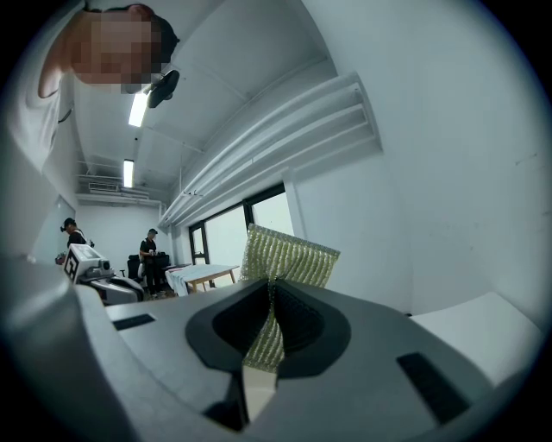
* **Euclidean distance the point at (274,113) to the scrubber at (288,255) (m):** 1.2
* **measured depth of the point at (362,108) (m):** 0.8
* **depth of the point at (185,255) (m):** 3.2
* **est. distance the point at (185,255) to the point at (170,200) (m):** 1.9
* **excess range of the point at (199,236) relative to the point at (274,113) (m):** 2.3
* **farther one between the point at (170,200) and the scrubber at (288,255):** point at (170,200)
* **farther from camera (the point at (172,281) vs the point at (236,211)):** point at (236,211)
